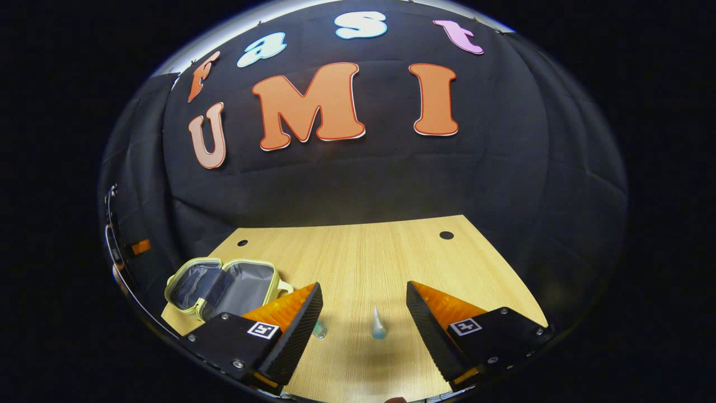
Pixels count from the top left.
**Question:** Compare the surface at (220, 176) with the surface at (471, 310): which one is closer to the camera? Use a full sentence.
**Answer:** Measured from the camera, the closer of the surface at (220, 176) and the surface at (471, 310) is the surface at (471, 310).

**Question:** Compare the surface at (320, 199) with the surface at (424, 333): which one is closer to the camera? Use a full sentence.
**Answer:** Measured from the camera, the closer of the surface at (320, 199) and the surface at (424, 333) is the surface at (424, 333).

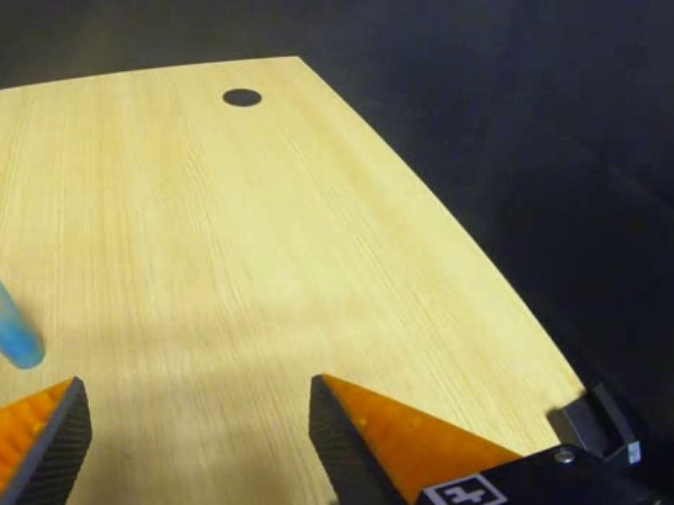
**Question:** Compare the surface at (204, 205) with the surface at (254, 440): which one is closer to the camera? Use a full sentence.
**Answer:** Measured from the camera, the closer of the surface at (204, 205) and the surface at (254, 440) is the surface at (254, 440).

**Question:** Compare the surface at (466, 300) with the surface at (564, 152): which one is closer to the camera? Use a full sentence.
**Answer:** Measured from the camera, the closer of the surface at (466, 300) and the surface at (564, 152) is the surface at (466, 300).

